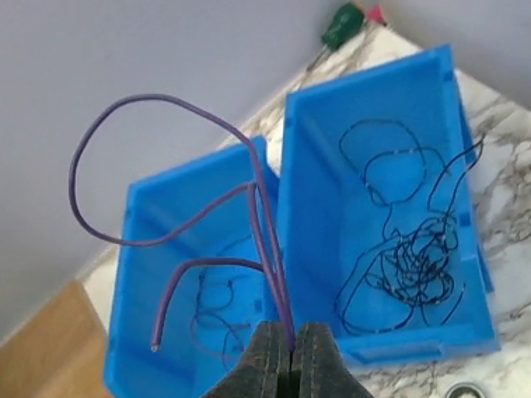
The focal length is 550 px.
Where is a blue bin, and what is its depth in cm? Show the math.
Location: (383, 258)
Endpoints: (361, 72), (397, 362)
Span in the image = √((397 − 361)² + (362 − 72)²) = 292 px
Actual span ≈ 24.8 cm
Depth = focal length × actual span ÷ span in the image = 550 × 24.8 ÷ 292 = 46.7 cm
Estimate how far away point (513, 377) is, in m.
0.424
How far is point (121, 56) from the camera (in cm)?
57.0
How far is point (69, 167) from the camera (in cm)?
61.2
